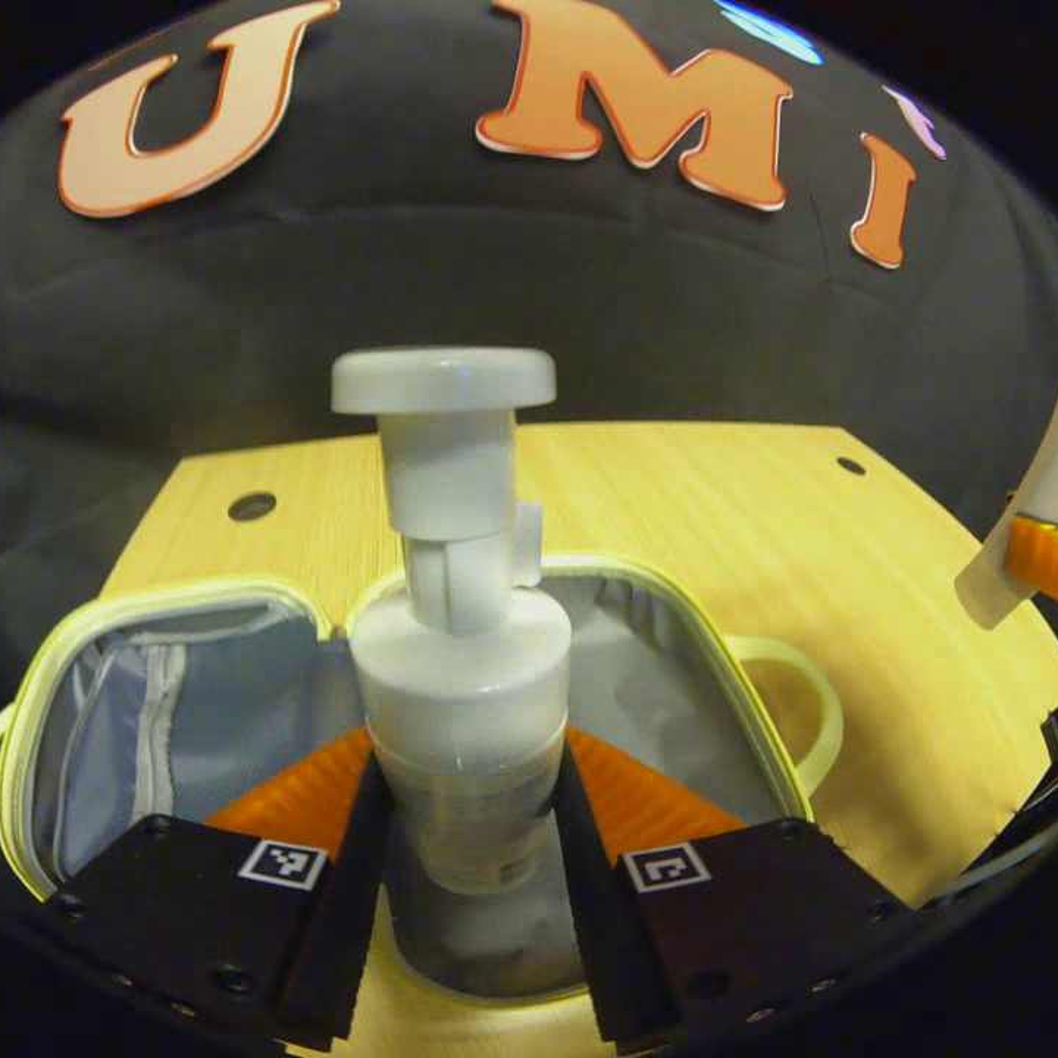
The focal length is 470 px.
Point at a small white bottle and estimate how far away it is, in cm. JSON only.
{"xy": [459, 641], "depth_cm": 9.0}
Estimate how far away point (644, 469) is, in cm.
56.1
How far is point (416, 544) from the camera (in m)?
0.09
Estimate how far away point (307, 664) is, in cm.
27.4
